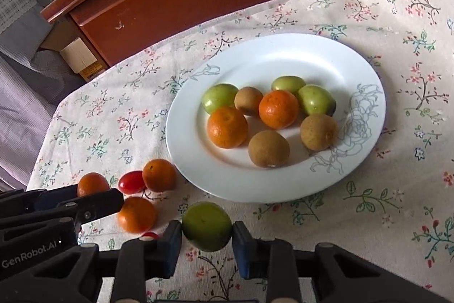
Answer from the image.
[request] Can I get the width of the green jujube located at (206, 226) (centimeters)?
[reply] 2.9 cm.
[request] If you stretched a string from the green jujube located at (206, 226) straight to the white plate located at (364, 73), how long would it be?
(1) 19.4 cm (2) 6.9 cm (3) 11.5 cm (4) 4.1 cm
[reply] 1
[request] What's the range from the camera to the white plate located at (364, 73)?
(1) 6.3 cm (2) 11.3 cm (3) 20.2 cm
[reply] 3
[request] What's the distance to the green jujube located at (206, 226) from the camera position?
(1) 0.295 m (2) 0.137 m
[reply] 2
